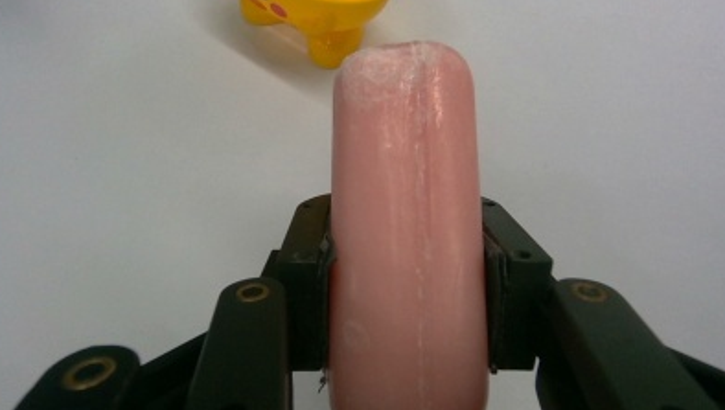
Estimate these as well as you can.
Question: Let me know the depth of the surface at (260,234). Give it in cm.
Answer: 20.4 centimeters

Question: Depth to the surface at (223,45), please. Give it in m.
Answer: 0.255 meters

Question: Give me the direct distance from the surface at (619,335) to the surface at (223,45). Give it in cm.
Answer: 26.4 centimeters

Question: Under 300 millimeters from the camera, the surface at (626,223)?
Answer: yes

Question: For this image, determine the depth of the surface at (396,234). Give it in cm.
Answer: 7.5 centimeters

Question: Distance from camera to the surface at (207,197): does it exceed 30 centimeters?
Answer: no

